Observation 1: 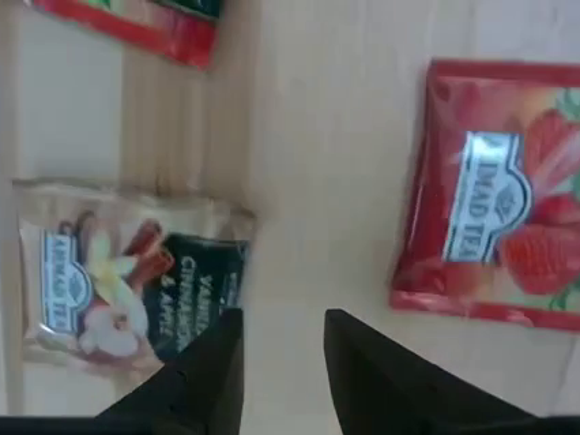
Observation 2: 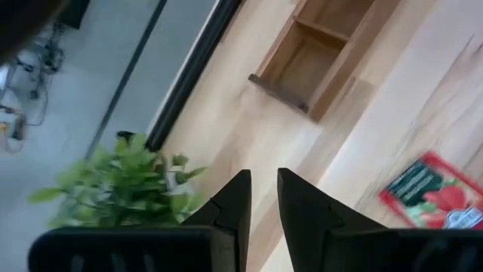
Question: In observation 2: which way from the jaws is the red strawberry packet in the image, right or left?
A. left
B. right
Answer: B.

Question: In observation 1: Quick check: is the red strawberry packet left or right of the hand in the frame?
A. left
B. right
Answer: A.

